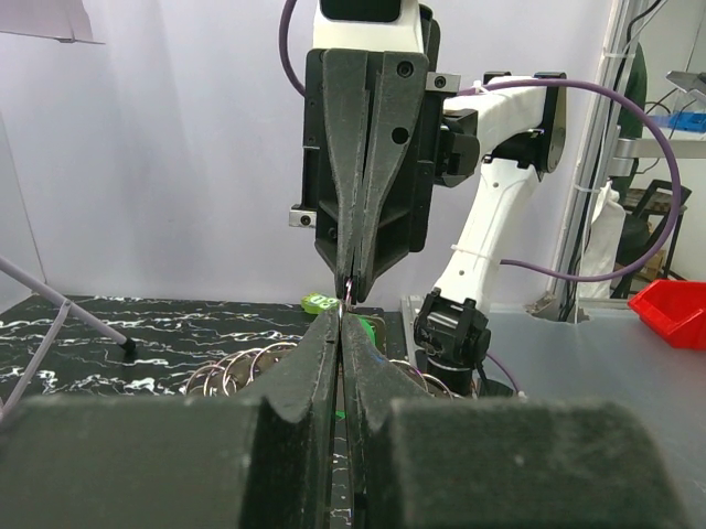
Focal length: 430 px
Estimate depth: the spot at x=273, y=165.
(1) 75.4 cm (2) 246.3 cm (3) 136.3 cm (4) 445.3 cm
1
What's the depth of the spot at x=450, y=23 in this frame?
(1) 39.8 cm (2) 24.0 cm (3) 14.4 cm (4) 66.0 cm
4
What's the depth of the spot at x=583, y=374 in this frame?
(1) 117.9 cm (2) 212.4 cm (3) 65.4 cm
3
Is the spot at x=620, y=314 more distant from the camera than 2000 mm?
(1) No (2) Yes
1
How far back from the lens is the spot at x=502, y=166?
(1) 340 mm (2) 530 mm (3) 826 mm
2
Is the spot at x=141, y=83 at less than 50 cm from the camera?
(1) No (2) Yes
1
